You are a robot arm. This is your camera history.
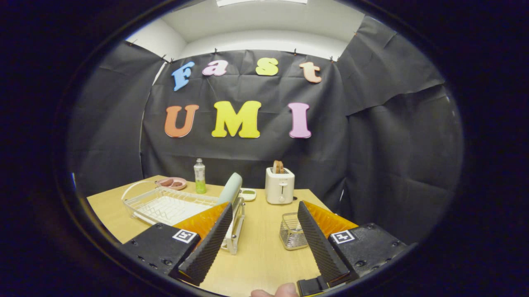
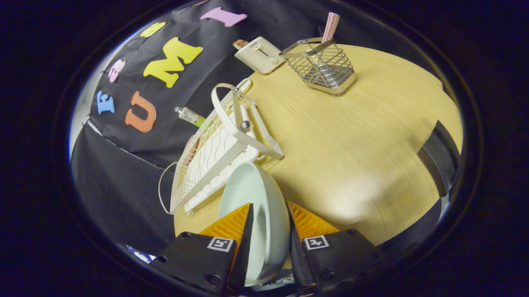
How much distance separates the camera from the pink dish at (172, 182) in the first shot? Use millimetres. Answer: approx. 675 millimetres
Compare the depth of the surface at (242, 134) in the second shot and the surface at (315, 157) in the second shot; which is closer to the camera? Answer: the surface at (242, 134) in the second shot
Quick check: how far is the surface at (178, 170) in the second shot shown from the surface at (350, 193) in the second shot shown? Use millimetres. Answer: approx. 493 millimetres
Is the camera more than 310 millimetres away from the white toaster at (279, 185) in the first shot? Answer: yes
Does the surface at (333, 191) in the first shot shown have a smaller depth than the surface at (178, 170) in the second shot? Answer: no
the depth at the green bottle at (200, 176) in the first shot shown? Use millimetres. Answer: approx. 613 millimetres
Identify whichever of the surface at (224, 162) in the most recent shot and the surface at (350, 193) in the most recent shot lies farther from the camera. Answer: the surface at (224, 162) in the most recent shot
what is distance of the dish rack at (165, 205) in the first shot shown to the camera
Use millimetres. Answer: approx. 372 millimetres
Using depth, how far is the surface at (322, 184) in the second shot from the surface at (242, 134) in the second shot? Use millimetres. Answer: approx. 113 millimetres
